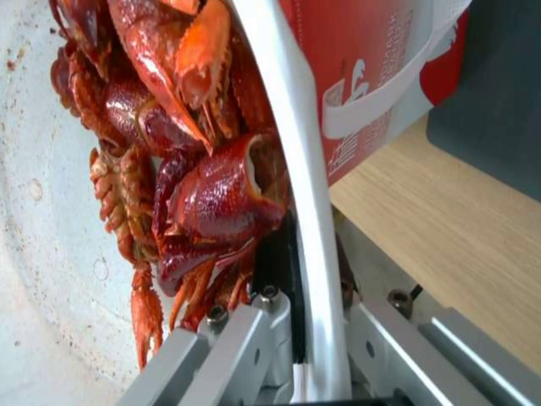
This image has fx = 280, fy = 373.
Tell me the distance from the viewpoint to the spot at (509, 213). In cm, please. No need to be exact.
37 cm

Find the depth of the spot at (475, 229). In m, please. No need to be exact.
0.42 m

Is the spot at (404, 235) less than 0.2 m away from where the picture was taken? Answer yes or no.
no

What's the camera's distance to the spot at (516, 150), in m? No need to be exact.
0.33 m

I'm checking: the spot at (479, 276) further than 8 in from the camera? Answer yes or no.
yes

